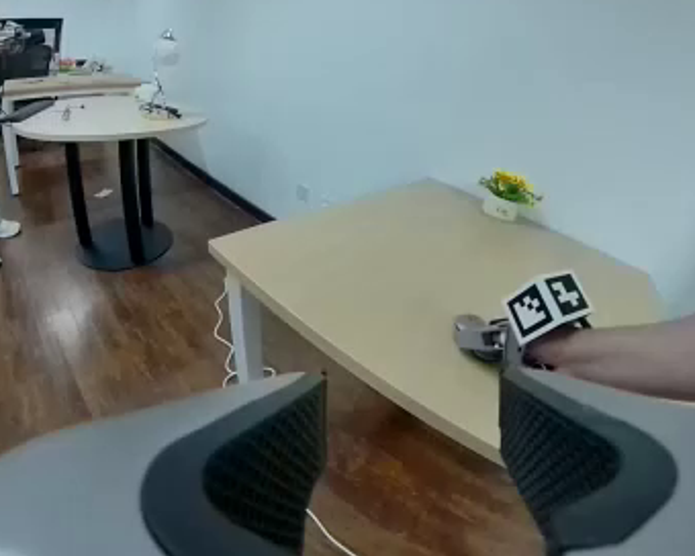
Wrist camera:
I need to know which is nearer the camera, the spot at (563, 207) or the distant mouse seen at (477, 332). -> the distant mouse seen at (477, 332)
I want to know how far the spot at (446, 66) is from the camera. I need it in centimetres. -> 105.2 centimetres
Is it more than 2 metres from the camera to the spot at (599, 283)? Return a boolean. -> false
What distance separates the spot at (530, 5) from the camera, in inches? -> 28.7 inches
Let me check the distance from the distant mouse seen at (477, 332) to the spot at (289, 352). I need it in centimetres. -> 113.1 centimetres
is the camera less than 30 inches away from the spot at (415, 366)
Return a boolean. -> true
